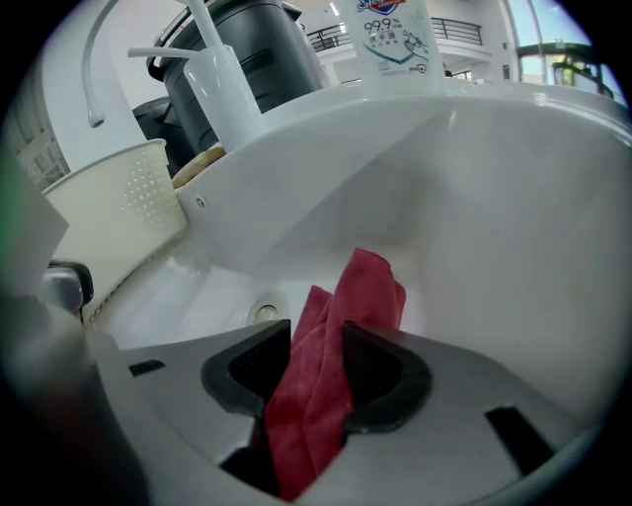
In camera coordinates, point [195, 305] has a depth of 7.3in.
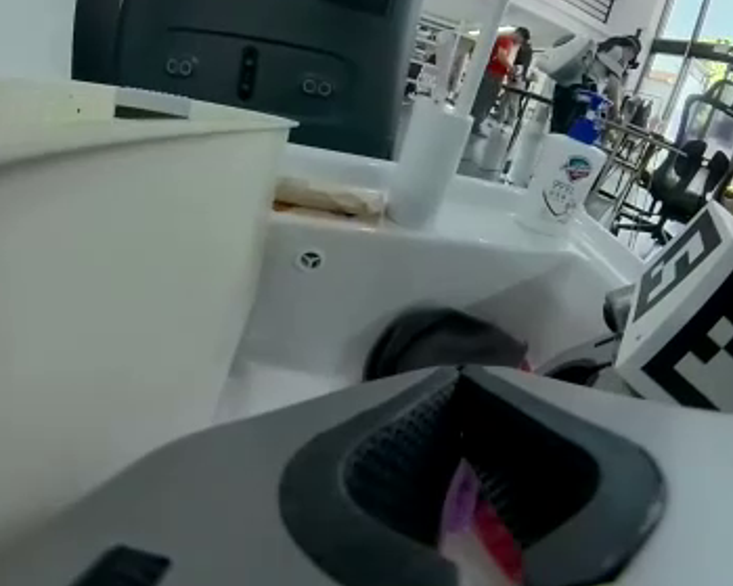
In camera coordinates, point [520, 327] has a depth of 13.4in.
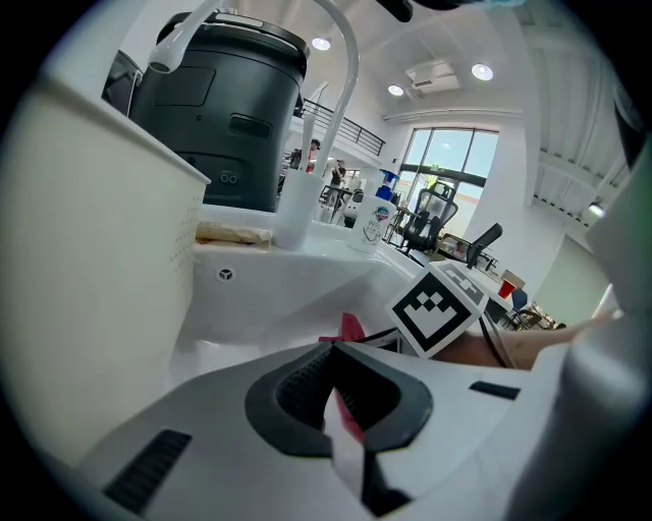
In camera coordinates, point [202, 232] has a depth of 6.4in.
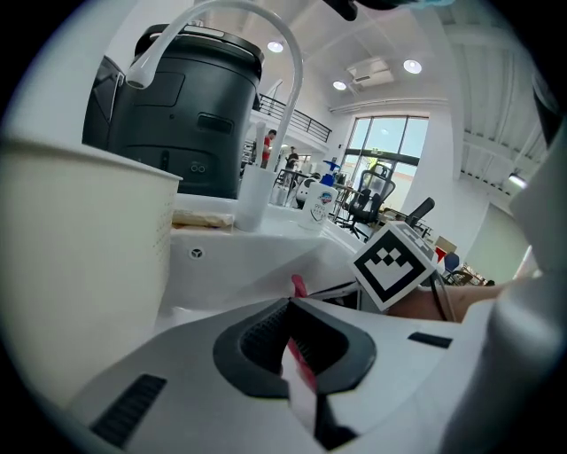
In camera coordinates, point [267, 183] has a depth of 8.2in.
